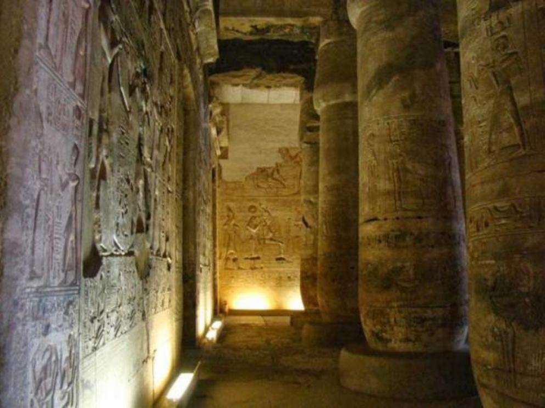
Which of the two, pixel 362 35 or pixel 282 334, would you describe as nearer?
pixel 362 35

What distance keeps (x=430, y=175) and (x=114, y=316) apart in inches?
125

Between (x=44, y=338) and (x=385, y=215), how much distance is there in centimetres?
366

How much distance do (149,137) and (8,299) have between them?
9.12 ft

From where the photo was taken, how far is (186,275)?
7.17 metres

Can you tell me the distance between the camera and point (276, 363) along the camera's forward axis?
6.68m

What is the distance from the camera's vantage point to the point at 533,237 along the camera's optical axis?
234 centimetres

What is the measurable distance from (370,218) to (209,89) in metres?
6.62

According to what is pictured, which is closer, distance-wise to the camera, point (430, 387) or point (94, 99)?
point (94, 99)

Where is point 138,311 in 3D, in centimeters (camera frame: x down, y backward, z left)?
(78, -380, 97)

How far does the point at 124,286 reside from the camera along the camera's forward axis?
10.9ft

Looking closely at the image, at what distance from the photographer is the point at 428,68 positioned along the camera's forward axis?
16.6 feet

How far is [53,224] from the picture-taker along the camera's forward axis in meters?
2.02

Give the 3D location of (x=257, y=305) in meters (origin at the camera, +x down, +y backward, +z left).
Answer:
(2.95, -15.23, 0.43)

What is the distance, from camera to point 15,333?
5.55ft

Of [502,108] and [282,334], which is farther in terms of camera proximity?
[282,334]

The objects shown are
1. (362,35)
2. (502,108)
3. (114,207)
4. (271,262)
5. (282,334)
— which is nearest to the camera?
(502,108)

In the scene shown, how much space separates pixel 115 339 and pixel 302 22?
7452 mm

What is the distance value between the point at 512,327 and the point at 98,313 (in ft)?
6.67

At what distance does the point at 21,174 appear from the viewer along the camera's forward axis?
176 centimetres

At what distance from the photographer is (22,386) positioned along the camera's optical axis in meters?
1.73

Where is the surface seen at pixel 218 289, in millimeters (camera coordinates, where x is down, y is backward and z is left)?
(2369, -14507, 1488)

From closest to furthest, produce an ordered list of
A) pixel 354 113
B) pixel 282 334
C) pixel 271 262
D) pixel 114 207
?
pixel 114 207 → pixel 354 113 → pixel 282 334 → pixel 271 262
